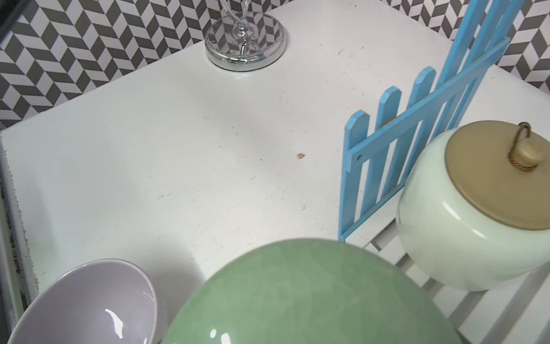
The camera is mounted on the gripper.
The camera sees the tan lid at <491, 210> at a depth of 208 mm.
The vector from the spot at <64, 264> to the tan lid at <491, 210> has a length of 422 mm.
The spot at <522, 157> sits 217 mm from the camera.
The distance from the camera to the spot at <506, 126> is 250 mm.
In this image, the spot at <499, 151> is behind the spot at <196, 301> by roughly 164 mm.
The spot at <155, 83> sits 491 mm from the camera.
